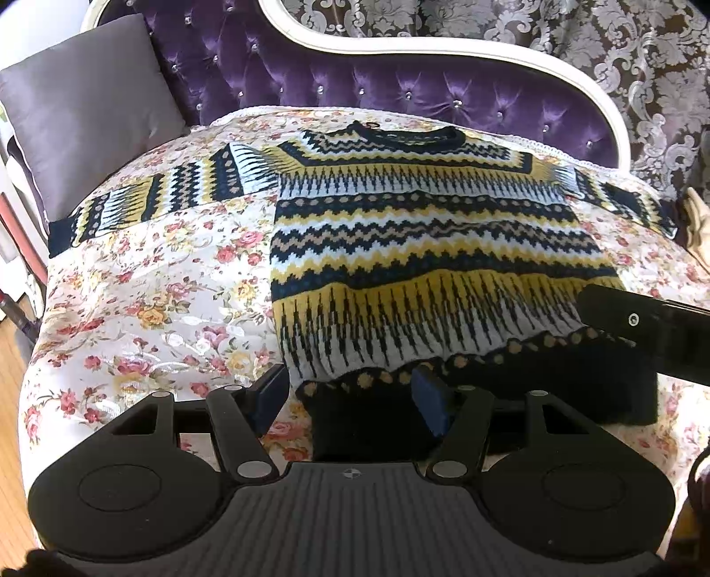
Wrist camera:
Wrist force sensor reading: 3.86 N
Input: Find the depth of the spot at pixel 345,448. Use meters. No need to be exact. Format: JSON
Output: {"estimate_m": 0.20}
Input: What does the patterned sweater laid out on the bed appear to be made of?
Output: It appears to be made of knitted fabric.
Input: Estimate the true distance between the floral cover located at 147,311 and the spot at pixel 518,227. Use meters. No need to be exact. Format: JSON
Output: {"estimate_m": 0.38}
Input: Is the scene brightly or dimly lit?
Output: The scene is brightly lit.
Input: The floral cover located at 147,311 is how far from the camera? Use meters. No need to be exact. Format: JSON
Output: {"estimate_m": 0.24}
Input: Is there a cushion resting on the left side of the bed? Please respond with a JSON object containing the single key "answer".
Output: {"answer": "yes"}
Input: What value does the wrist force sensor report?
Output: The wrist force sensor reports 3.86 N.
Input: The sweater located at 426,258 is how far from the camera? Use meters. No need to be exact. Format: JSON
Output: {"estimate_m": 0.29}
